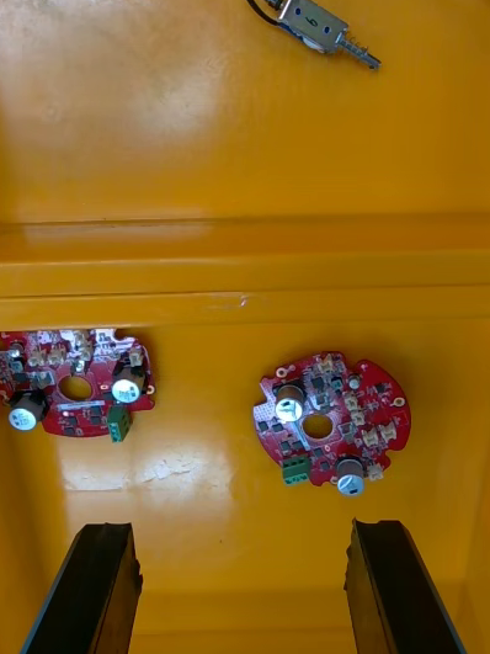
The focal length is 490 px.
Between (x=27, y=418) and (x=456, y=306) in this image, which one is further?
(x=27, y=418)

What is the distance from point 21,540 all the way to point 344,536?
213 mm

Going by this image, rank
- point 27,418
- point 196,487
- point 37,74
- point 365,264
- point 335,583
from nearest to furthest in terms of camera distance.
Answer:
point 365,264
point 37,74
point 27,418
point 196,487
point 335,583

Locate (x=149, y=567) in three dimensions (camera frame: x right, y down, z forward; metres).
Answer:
(-0.067, 0.168, 0.342)

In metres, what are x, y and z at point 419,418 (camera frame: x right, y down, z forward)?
(0.107, 0.056, 0.298)

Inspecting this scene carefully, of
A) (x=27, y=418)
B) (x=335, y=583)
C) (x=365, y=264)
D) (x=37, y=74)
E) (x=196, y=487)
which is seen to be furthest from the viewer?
(x=335, y=583)

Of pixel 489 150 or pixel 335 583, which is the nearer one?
pixel 489 150

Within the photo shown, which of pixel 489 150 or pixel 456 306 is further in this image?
pixel 489 150

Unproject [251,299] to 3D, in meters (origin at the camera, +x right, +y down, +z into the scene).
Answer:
(0.003, -0.011, 0.203)

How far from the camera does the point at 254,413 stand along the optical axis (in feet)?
0.957

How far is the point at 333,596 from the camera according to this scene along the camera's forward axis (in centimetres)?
35.3

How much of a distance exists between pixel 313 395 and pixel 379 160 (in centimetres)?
13.3

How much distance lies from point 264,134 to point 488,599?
0.321 meters

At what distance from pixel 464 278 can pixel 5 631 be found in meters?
0.335

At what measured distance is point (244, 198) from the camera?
0.820ft

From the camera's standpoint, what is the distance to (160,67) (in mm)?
226

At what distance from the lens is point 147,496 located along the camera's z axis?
1.047 feet

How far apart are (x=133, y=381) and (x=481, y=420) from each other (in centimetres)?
21.2

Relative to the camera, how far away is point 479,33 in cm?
22.2

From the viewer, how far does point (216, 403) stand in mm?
293

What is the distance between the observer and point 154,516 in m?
0.325

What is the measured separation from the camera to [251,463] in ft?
1.017

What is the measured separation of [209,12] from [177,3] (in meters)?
0.015
